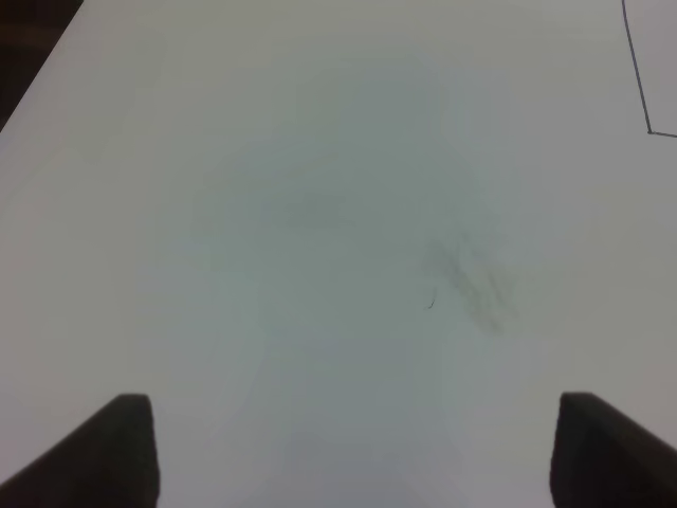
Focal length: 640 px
pixel (211, 378) observed depth (centimeters): 37
camera-to-pixel (550, 82) distance (centimeters): 52
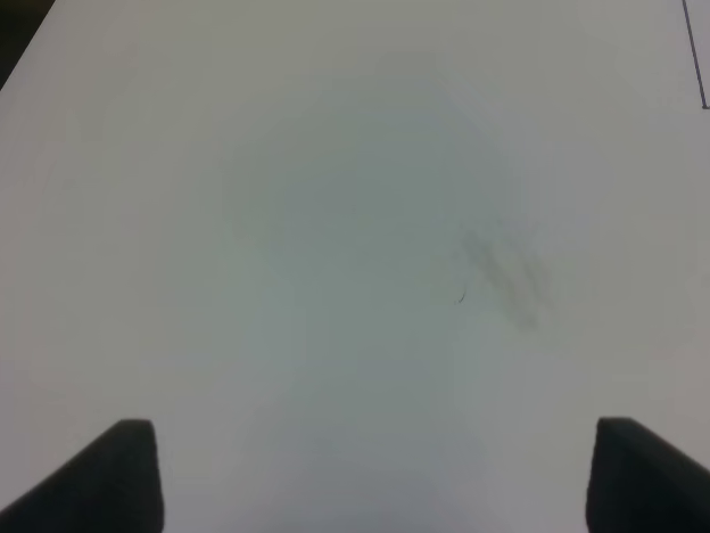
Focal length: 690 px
pixel (49, 216) observed depth (centimeters): 42
camera-to-pixel (481, 411) distance (centimeters): 36
